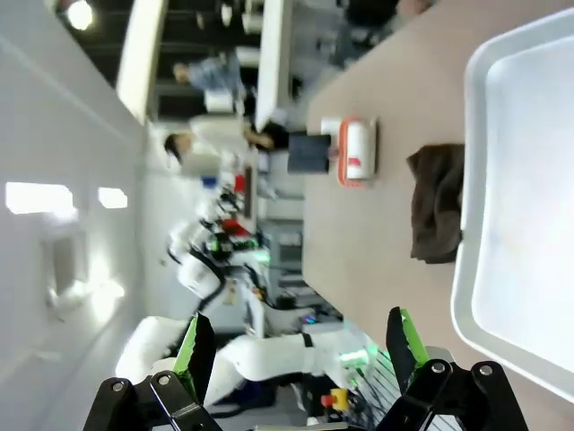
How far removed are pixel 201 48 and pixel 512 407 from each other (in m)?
5.458

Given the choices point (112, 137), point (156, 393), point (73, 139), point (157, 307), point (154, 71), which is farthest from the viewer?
point (157, 307)

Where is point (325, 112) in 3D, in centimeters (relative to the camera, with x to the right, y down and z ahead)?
(10.7, -30.9, 89.2)

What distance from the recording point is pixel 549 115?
0.243 metres

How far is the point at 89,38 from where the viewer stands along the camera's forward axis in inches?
147.46

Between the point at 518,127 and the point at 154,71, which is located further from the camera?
the point at 154,71

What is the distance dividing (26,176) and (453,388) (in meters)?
2.662

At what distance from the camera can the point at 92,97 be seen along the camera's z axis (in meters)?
2.873

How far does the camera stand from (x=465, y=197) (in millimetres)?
345

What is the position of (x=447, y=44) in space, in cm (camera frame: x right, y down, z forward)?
(23.3, -25.9, 39.0)

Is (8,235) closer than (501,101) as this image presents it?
No

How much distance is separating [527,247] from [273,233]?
210.3 cm

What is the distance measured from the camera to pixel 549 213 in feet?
0.827

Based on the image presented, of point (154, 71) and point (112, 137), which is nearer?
point (112, 137)

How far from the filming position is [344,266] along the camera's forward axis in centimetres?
76.0

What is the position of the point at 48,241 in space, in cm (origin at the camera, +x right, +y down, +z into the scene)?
(-195.7, 16.6, 218.7)

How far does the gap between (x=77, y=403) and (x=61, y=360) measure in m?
0.515

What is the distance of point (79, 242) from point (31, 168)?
1.070m

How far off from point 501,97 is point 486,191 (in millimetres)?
115

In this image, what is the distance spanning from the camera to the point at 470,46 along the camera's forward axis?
0.345 m

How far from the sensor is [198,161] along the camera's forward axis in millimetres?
5000

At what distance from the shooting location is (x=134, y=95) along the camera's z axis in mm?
4260

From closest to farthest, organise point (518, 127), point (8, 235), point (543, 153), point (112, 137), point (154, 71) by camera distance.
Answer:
point (543, 153)
point (518, 127)
point (8, 235)
point (112, 137)
point (154, 71)
